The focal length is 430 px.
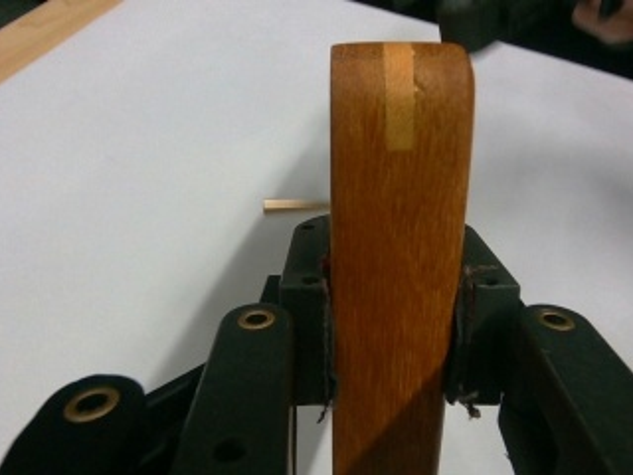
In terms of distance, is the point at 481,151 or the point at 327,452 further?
the point at 481,151

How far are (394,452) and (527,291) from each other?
206 mm

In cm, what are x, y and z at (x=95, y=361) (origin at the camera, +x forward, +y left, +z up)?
(22.8, 11.4, -6.4)

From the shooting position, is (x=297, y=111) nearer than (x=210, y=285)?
No

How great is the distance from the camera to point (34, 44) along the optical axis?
412mm

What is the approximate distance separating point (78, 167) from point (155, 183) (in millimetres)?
57

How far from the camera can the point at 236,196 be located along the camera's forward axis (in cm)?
29.3

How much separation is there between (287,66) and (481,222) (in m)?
0.22

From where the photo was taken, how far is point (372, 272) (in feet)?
0.25

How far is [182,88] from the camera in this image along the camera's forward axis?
1.167 feet

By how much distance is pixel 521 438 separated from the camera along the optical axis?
70 mm

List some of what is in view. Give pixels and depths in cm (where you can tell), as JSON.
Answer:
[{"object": "orange-brown bar", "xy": [400, 198], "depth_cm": 7.2}, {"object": "thin pale stick", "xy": [293, 206]}]

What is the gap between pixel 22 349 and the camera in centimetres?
23.2

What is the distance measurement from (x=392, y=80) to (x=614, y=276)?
26.9 cm

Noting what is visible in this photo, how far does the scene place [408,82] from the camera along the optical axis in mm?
67

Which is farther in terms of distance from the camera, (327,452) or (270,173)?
(270,173)

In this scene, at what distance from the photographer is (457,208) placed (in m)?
0.07

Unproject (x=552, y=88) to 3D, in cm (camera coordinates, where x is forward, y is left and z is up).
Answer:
(37.3, -21.3, 13.5)
